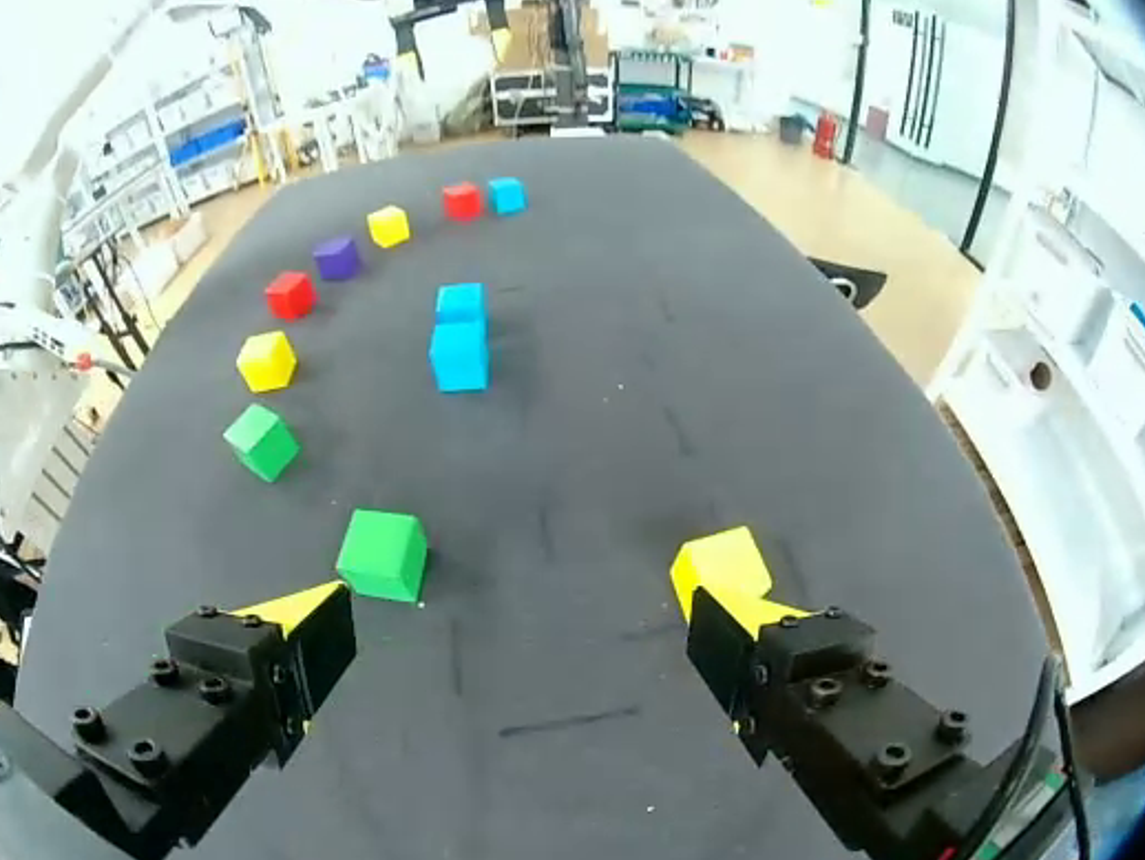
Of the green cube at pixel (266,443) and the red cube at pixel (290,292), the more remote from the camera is the red cube.
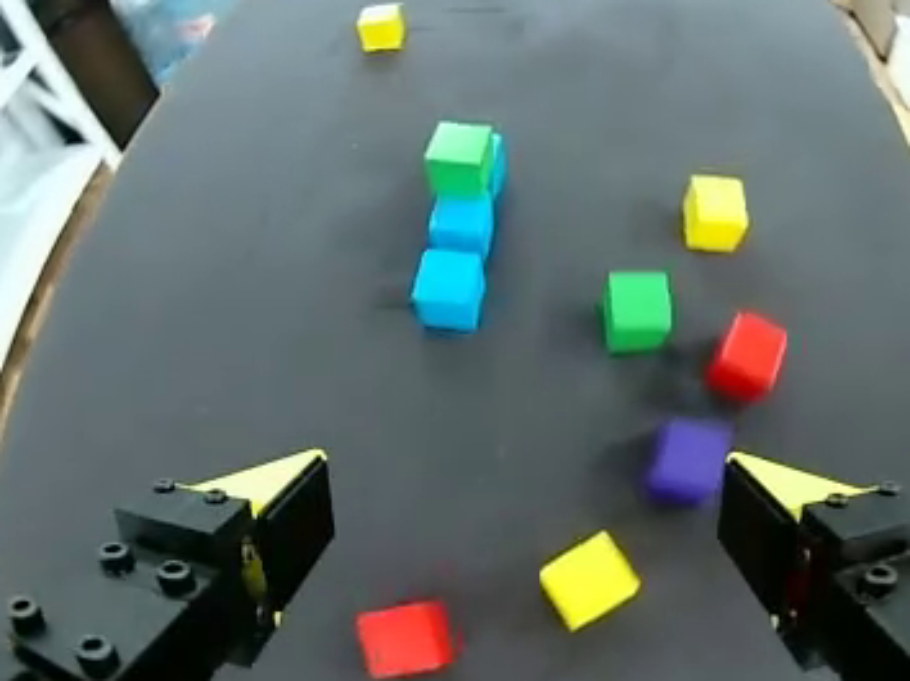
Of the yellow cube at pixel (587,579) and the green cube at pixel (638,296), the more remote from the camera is the green cube.
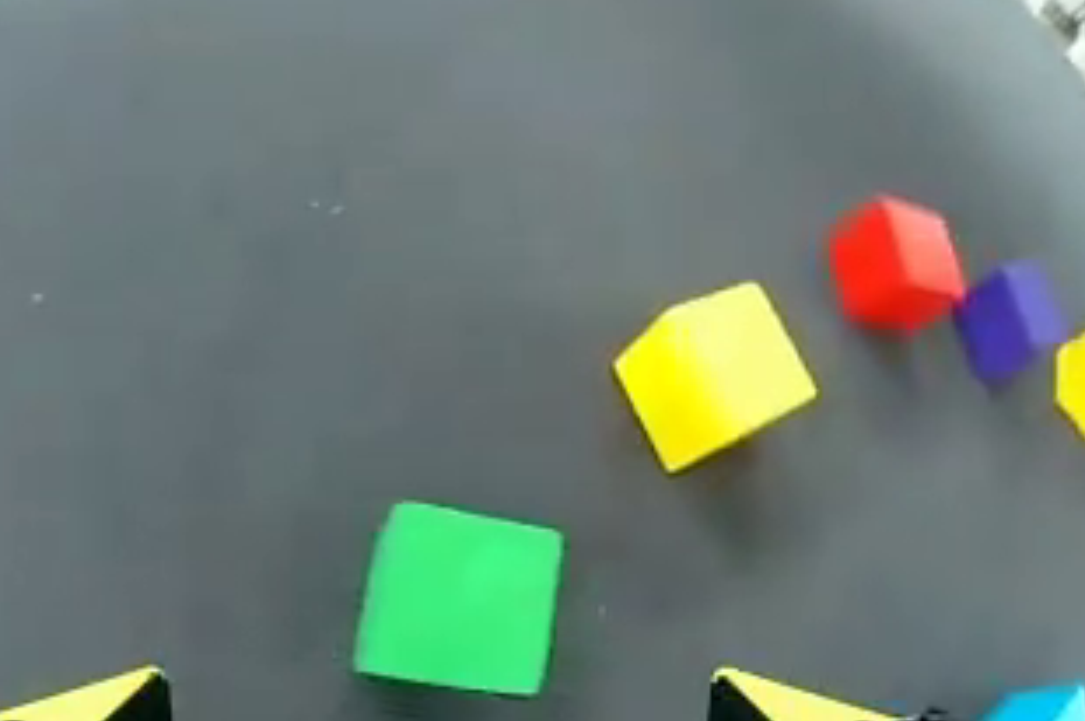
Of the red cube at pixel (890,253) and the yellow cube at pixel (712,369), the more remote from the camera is the red cube.
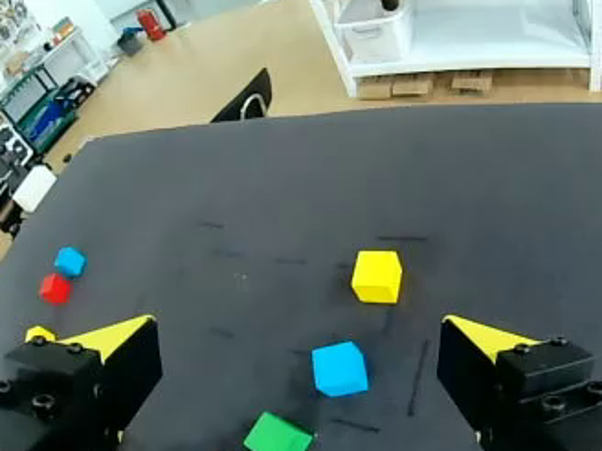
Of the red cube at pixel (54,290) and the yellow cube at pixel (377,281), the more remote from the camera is the red cube.
